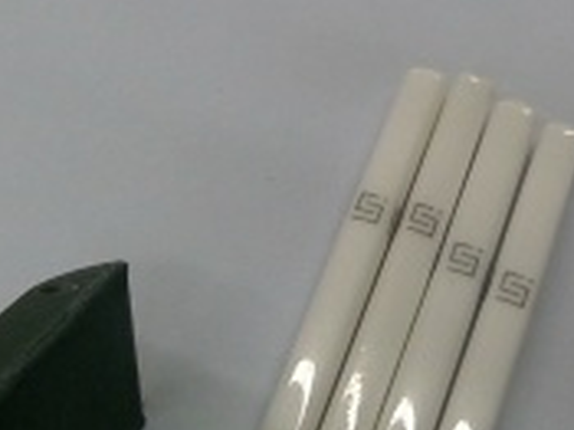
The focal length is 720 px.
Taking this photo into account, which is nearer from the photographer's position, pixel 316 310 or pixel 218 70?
pixel 316 310

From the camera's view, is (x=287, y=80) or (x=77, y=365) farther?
(x=287, y=80)

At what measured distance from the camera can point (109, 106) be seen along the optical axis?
0.131 m

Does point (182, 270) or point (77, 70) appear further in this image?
point (77, 70)

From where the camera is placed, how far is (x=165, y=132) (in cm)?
12.7

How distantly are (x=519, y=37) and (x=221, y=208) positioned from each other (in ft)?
0.210

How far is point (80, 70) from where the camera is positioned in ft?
0.446

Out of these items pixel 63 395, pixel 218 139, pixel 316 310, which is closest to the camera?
pixel 63 395

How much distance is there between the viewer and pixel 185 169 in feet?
0.403

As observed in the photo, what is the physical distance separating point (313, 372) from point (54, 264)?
0.152ft

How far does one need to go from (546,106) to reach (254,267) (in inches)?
2.30

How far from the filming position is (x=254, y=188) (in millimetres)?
120

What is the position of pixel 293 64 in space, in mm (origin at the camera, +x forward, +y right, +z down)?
(133, 2, -27)

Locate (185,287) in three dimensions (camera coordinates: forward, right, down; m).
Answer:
(0.112, -0.015, 0.011)

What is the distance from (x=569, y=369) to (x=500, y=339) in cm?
1.3

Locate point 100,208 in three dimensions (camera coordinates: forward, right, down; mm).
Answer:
(120, -30, -1)

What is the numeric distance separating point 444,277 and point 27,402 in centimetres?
5.8

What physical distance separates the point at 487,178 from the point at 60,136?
0.073 meters

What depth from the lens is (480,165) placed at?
11.0cm

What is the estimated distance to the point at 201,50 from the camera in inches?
5.35

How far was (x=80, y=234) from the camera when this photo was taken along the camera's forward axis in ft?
0.388

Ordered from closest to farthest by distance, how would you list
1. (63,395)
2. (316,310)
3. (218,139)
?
1. (63,395)
2. (316,310)
3. (218,139)

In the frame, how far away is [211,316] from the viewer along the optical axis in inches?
4.28
